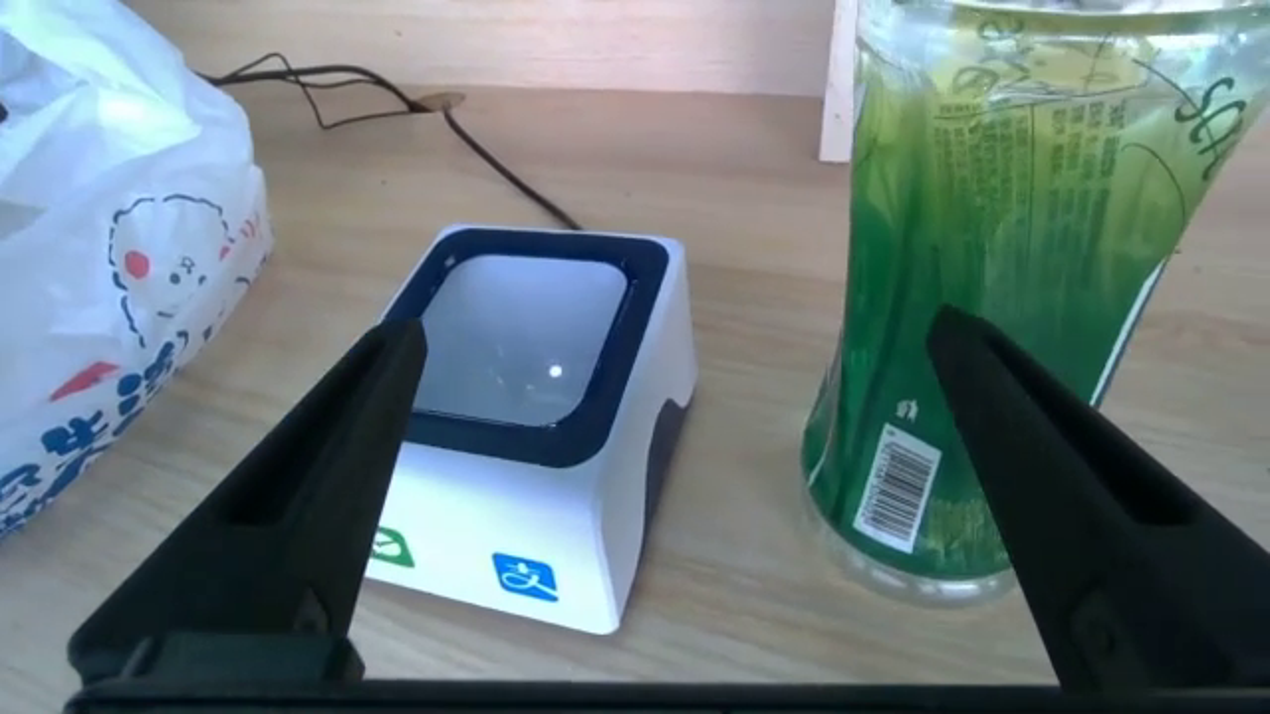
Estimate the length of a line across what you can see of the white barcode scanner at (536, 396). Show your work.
True size ≈ 12.3 cm
Opposite edges: (521, 614), (548, 230)
Size in pixels = √((548 − 521)² + (614 − 230)²) = 385 px
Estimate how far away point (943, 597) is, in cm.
18.3
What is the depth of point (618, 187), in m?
0.401
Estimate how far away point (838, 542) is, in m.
0.194
